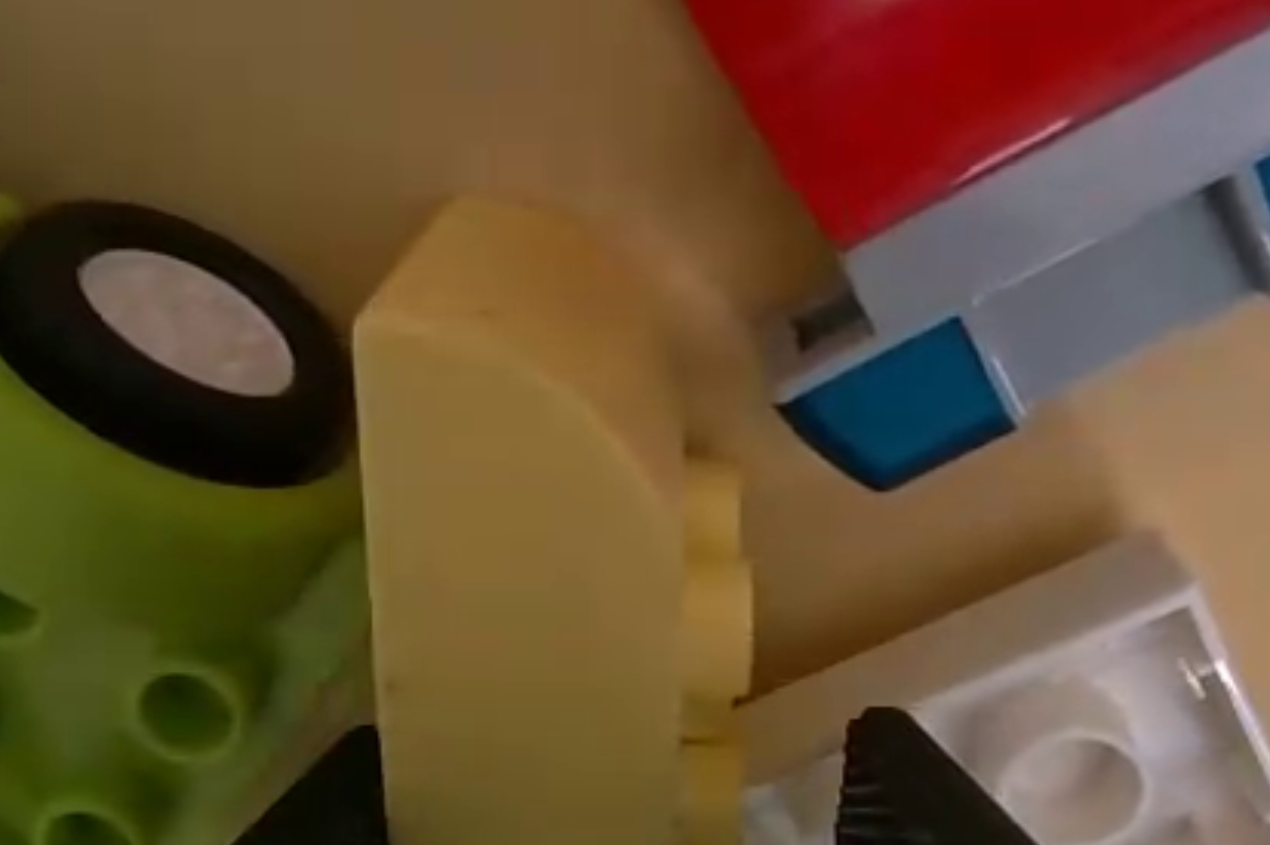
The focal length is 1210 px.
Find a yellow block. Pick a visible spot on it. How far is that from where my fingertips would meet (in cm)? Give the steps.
Where the fingertips would meet: at (629, 785), depth ~ 9.5 cm
Yellow block: at (521, 649), depth ~ 7.3 cm
Ahead = object depth - fingertip depth = 7.3 - 9.5 = -2.2 cm
Right of the fingertips ~ -0.7 cm
Down from the fingertips ~ -1.6 cm
Distance = sqrt(ahead**2 + right**2 + down**2) = sqrt((-2.2)**2 + (-0.7)**2 + (-1.6)**2) = 2.8 cm
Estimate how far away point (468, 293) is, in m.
0.074
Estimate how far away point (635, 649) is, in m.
0.073
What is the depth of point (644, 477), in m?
0.071
